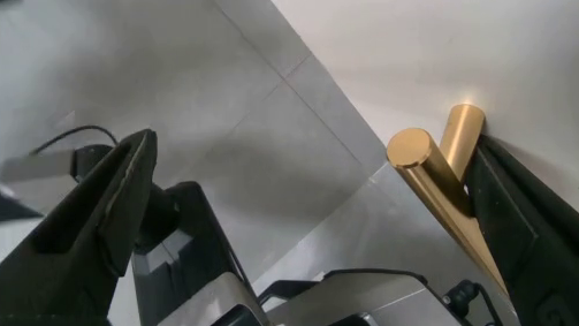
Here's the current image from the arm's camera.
Query: is the spot at (227, 142) more distant from the lens than the spot at (365, 230)
Answer yes or no.
Result: No.
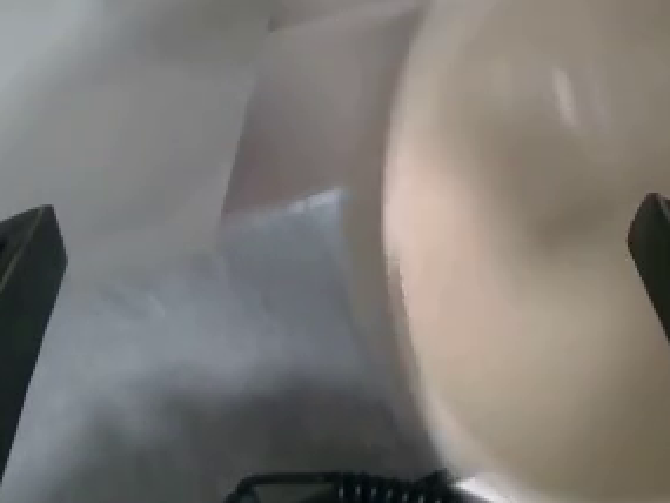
Query: is the spot at (59, 163) more distant from the lens than the spot at (111, 306)
Answer yes or no.
Result: No.
